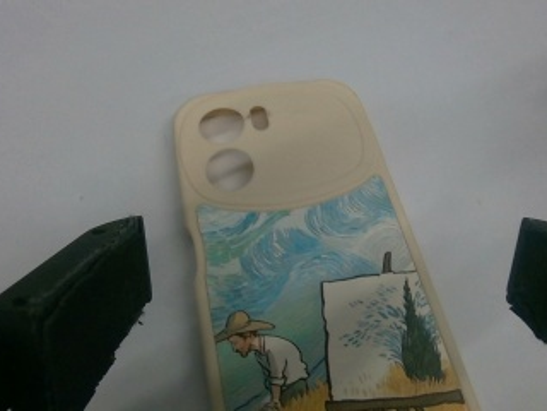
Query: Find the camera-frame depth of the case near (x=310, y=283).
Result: Depth: 12.7cm.
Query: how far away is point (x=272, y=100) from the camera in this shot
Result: It's roughly 16.1cm from the lens.
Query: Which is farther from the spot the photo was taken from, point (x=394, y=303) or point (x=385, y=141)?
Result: That would be point (x=385, y=141).
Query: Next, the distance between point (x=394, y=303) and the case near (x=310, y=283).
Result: The distance is about 3.0cm.
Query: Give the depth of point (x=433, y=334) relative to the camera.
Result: Around 12.1cm.
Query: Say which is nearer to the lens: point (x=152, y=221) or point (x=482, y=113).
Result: Point (x=152, y=221) sits closer.
